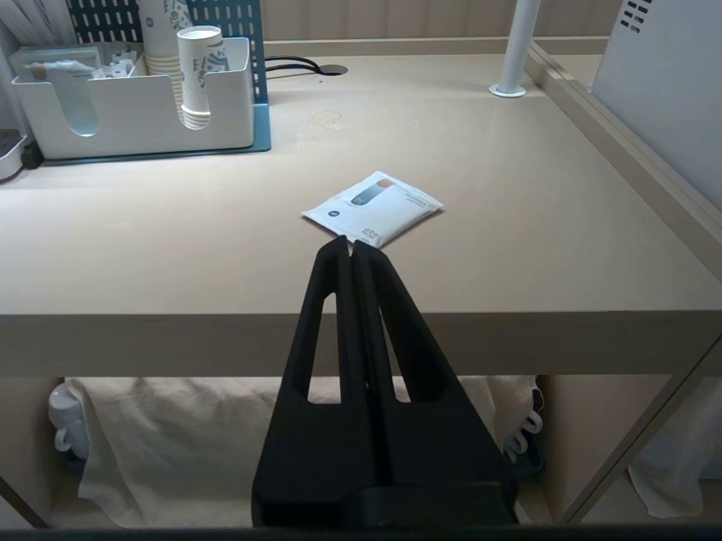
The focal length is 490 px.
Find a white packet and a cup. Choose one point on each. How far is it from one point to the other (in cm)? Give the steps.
White packet: at (383, 205), depth ≈ 53.4 cm
Cup: at (198, 38), depth ≈ 56.3 cm
Difference across the image ≈ 28.5 cm
Depth difference = 56.3 - 53.4 = 2.9 cm
Distance = sqrt(difference across the image^2 + depth difference^2) = sqrt(28.5^2 + 2.9^2) = 28.6 cm
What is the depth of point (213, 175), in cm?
60.3
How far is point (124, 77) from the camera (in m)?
0.574
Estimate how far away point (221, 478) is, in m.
0.791
